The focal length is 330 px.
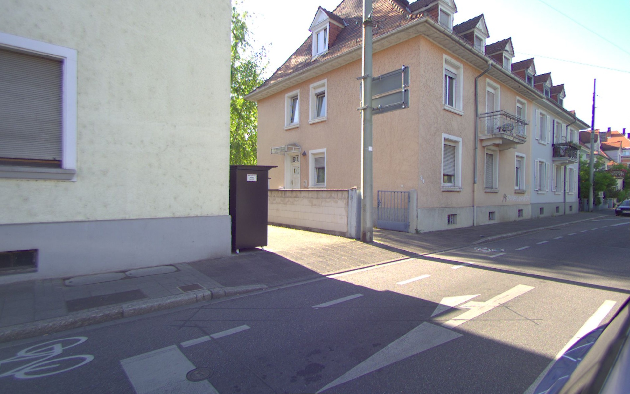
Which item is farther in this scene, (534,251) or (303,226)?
(303,226)

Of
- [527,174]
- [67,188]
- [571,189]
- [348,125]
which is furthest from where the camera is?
[571,189]

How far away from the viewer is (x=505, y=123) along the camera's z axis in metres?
14.8

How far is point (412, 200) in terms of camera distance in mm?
12008

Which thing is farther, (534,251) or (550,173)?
(550,173)

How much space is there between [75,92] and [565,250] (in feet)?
39.8

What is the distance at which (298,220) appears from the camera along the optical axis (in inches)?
477

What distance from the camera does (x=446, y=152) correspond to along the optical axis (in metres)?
13.7

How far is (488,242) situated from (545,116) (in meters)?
17.1

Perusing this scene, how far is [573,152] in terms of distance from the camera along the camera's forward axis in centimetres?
2314

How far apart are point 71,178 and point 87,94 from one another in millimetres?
1394

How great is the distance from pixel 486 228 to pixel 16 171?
14781mm

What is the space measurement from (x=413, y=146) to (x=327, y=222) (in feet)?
14.5

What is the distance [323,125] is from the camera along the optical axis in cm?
1612

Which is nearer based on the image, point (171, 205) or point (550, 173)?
point (171, 205)

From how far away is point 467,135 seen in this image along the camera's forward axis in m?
14.6

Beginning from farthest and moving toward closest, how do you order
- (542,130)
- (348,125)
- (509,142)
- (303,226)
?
(542,130) → (509,142) → (348,125) → (303,226)

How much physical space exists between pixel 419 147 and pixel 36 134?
11.0 metres

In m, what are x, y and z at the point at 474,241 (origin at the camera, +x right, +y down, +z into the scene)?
(5.36, 1.54, 10.68)

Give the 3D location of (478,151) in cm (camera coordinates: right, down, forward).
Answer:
(770, -183, 1495)

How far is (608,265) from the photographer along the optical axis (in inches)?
276

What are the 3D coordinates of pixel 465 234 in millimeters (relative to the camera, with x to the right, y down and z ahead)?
(5491, 1424, 11599)

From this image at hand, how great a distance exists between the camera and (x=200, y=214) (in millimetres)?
6806
